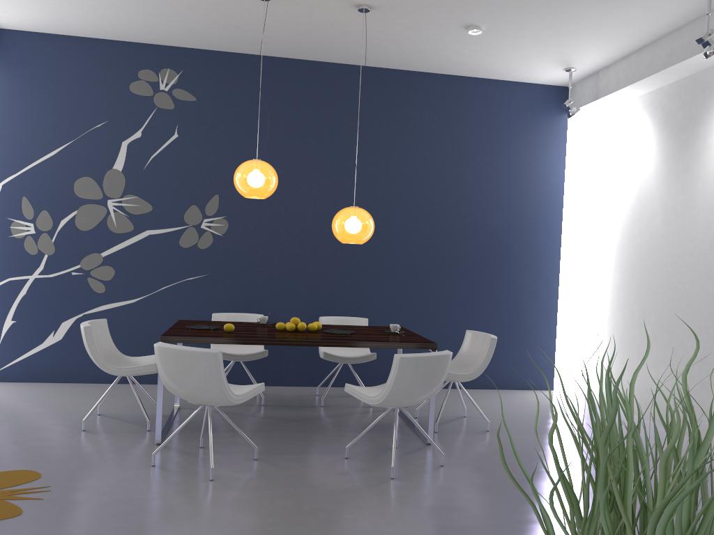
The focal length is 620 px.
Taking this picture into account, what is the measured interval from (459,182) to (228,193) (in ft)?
8.32

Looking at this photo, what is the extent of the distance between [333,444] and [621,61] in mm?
4597

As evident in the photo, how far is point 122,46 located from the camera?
20.6ft

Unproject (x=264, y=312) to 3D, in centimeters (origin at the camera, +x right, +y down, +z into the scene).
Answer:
(-98, 48, 657)

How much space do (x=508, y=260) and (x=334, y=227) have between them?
2.73 m

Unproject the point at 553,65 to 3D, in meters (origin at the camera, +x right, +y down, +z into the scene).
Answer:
(2.03, -2.09, 6.39)

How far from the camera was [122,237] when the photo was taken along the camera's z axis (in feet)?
20.7

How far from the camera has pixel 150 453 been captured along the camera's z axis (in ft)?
13.8

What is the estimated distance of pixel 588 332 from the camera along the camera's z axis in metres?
7.02

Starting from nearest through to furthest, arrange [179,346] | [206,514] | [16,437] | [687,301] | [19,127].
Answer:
[206,514], [179,346], [16,437], [687,301], [19,127]

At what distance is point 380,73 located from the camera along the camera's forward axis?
673cm

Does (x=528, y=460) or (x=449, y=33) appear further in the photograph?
(x=449, y=33)

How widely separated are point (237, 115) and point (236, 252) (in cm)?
143

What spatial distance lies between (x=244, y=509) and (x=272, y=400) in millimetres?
2601

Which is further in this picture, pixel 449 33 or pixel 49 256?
pixel 49 256

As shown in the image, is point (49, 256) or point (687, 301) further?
point (49, 256)

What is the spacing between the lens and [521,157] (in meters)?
7.02

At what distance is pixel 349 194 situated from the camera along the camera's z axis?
6695 millimetres

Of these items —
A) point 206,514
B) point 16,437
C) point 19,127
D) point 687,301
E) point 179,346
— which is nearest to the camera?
point 206,514

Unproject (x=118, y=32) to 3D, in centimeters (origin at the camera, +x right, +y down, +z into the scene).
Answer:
(-233, -230, 604)

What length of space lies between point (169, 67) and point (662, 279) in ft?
17.4

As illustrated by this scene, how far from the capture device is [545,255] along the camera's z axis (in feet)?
23.2

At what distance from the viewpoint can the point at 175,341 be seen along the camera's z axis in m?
4.40
